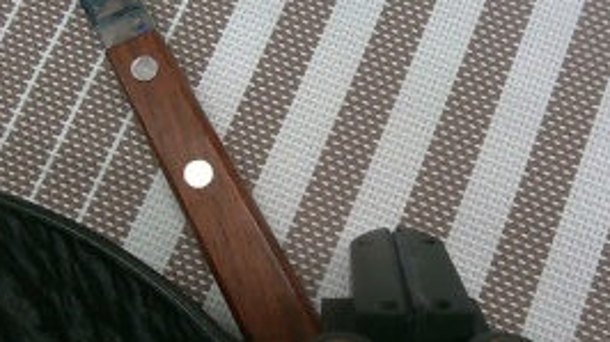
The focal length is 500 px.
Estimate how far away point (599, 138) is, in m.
0.116
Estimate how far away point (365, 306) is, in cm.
7.4
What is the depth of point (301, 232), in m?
0.113
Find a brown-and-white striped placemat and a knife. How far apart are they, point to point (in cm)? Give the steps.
Brown-and-white striped placemat: pixel (562, 113), depth: about 11.7 cm
Knife: pixel (253, 271), depth: about 10.1 cm
Difference across the image: about 7.9 cm
Depth difference = 11.7 - 10.1 = 1.6 cm
Total distance = sqrt(difference across the image^2 + depth difference^2) = sqrt(7.9^2 + 1.6^2) = 8.1 cm
